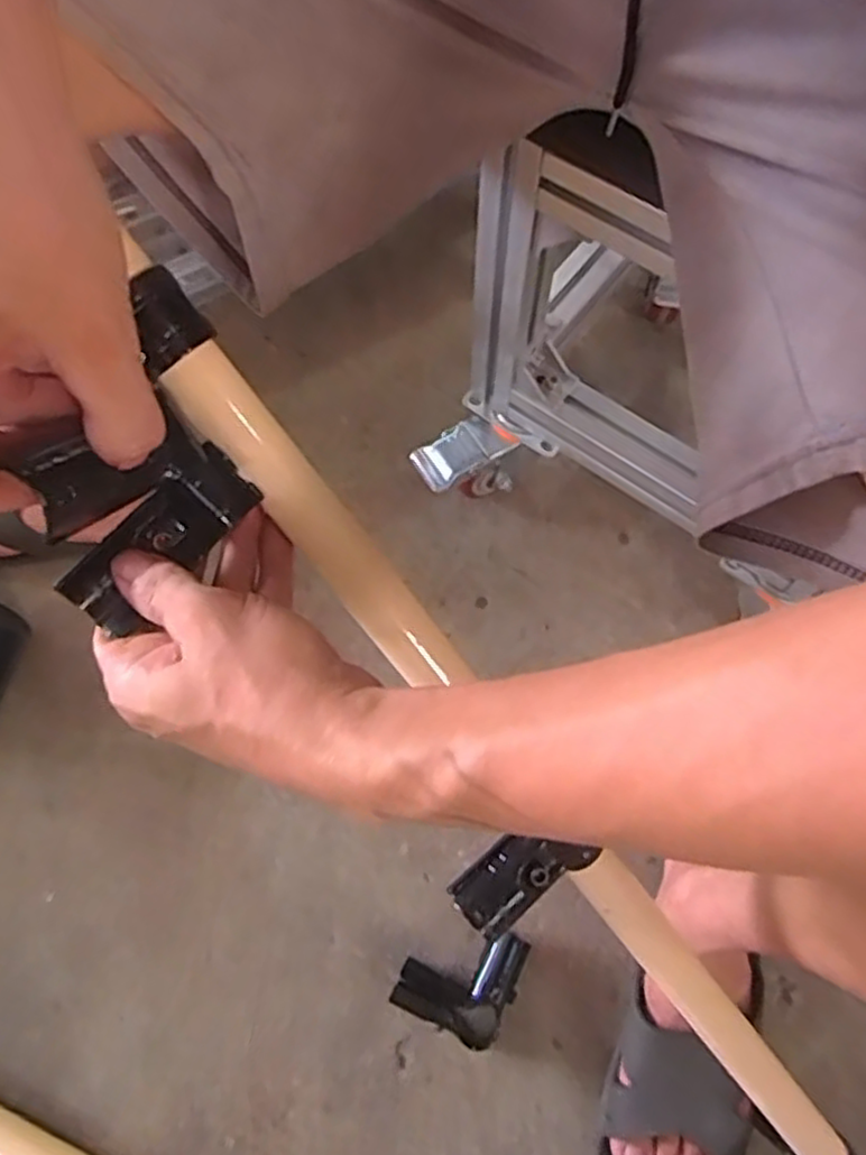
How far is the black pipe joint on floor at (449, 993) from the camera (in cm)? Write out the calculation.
Edge pixels: (514, 933), (462, 1044)
Actual span ≈ 9.1 cm
Span in the image = sqrt((514 - 462)^2 + (1044 - 933)^2) = 123 px
Focal length ≈ 800 px
Distance = focal length * actual span / span in the image = 800 * 9.1 / 123 = 59.2 cm
